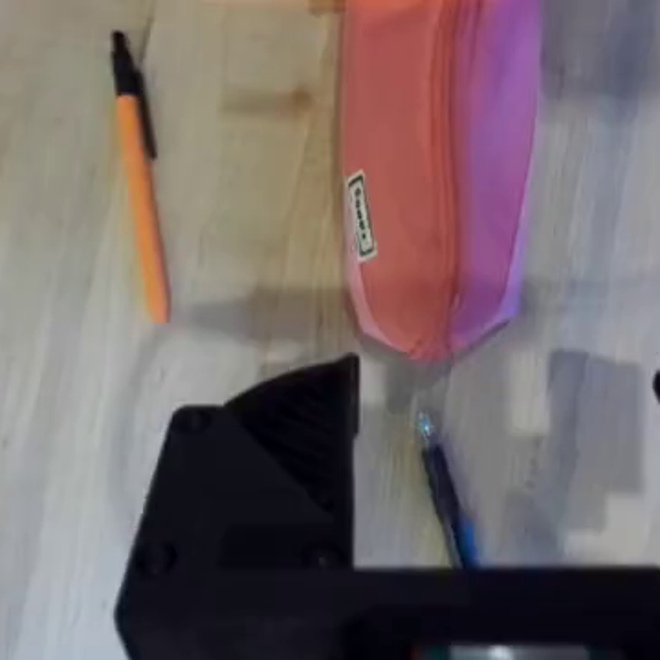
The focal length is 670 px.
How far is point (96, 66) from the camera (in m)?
0.338
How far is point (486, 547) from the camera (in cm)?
32.2
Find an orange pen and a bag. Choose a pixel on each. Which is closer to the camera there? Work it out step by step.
Orange pen: at (136, 138), depth: about 32.8 cm
Bag: at (442, 55), depth: about 24.8 cm
Depths: 24.8 < 32.8
Closer to the camera: bag
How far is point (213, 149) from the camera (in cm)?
33.5
